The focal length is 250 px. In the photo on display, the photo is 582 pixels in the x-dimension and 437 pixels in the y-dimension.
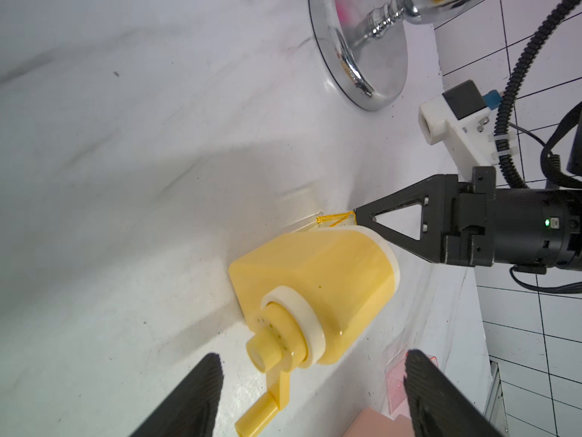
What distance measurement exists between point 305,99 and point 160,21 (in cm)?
11.5

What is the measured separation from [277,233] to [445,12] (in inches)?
8.85

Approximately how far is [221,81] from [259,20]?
0.211ft

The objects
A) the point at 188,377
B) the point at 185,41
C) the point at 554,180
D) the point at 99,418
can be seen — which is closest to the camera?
the point at 188,377

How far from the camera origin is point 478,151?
0.199 meters

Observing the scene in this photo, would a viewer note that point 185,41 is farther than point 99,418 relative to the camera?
Yes

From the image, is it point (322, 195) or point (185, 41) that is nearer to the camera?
point (185, 41)

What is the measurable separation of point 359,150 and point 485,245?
145 mm

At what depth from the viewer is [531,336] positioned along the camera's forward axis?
19.16 inches

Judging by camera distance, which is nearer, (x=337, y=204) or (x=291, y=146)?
(x=291, y=146)

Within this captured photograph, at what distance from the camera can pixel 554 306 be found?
45.0 cm

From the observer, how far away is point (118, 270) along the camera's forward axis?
127 millimetres

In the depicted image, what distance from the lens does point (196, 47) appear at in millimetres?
158

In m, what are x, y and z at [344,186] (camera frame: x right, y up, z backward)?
(0.053, 0.029, -0.249)

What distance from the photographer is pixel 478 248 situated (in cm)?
16.7

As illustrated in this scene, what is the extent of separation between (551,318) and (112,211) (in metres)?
0.683

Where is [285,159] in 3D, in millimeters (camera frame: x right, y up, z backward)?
(-4, 44, -201)

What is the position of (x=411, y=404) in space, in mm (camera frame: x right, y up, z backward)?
(41, -59, -85)

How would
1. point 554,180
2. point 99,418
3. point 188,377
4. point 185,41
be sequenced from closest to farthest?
point 188,377
point 99,418
point 185,41
point 554,180

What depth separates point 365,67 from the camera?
25.1 cm

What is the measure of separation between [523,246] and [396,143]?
0.615 feet

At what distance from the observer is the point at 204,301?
15.3 centimetres

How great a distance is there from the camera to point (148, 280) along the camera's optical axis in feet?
0.442
